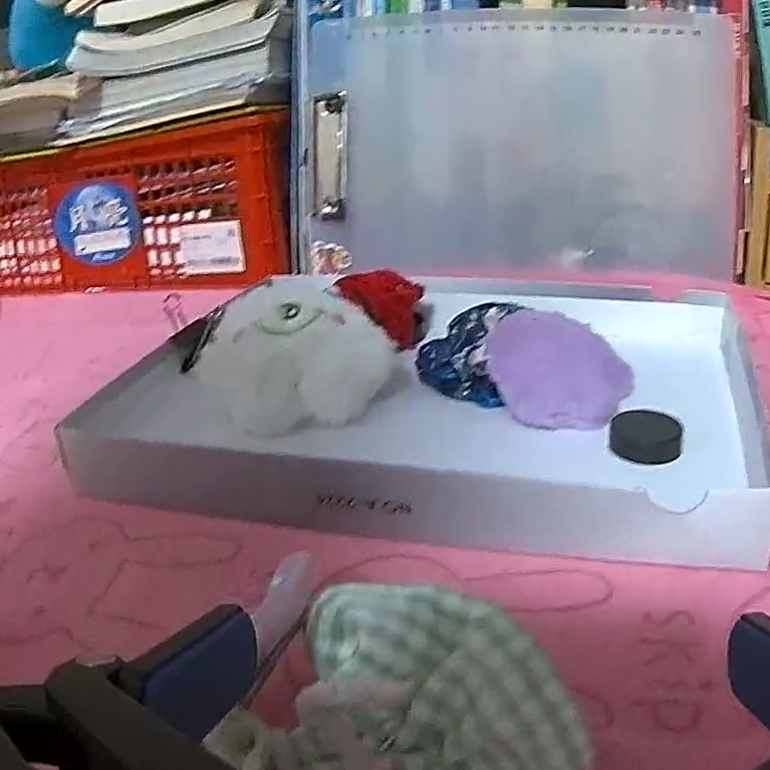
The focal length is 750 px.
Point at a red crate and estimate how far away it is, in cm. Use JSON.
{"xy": [126, 216], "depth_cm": 58.7}
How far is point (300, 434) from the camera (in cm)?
35.4
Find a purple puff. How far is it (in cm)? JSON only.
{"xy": [558, 378], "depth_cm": 34.3}
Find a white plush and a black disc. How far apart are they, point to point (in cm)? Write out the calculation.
White plush: pixel (297, 368), depth ≈ 34.3 cm
Black disc: pixel (646, 435), depth ≈ 32.3 cm
Difference in the image plane ≈ 16.2 cm
Depth difference = 34.3 - 32.3 = 2.0 cm
Total distance = √(difference in the image plane² + depth difference²) = √(16.2² + 2.0²) = 16.3 cm
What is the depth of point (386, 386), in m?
0.402
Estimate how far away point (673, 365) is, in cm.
41.0
